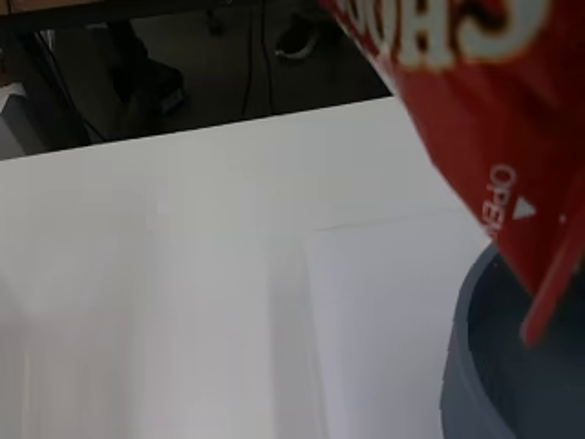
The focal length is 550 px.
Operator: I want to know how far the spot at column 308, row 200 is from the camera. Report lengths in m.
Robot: 0.444
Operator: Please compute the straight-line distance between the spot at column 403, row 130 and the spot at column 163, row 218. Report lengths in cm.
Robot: 21.6
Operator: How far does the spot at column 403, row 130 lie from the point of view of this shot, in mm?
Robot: 479
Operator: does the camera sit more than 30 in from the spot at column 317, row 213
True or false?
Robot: false
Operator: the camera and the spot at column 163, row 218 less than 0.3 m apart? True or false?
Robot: false
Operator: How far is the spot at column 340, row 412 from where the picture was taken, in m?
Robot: 0.283
